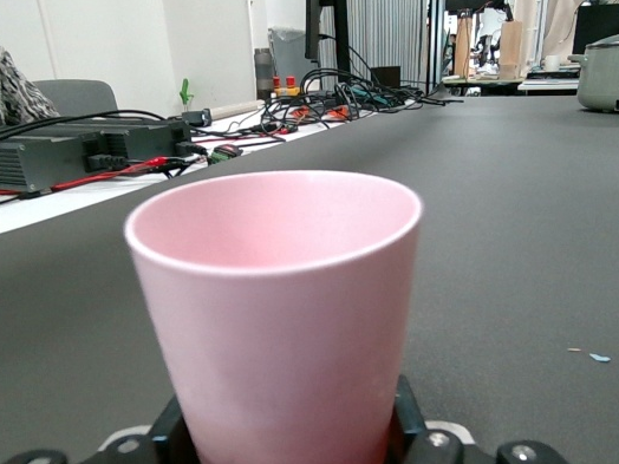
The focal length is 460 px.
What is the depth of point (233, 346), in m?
0.09
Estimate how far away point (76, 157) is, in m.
0.56
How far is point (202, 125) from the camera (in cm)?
111.2
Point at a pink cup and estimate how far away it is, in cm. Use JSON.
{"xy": [274, 274], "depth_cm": 7.9}
